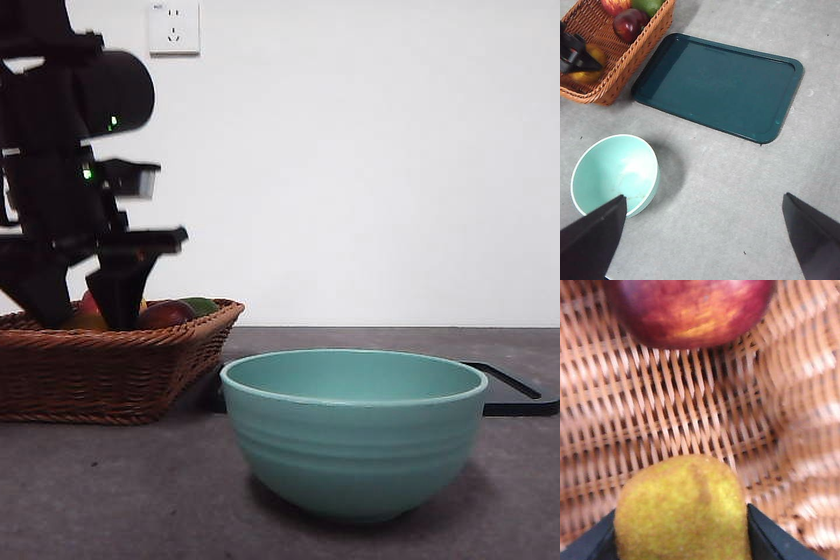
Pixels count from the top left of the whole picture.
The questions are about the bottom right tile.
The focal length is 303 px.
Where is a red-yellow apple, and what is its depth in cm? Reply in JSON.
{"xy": [687, 307], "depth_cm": 10.5}
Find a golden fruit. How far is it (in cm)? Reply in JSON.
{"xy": [684, 531], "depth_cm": 9.5}
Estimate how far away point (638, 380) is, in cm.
15.5
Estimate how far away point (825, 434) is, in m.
0.128
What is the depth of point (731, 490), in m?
0.102
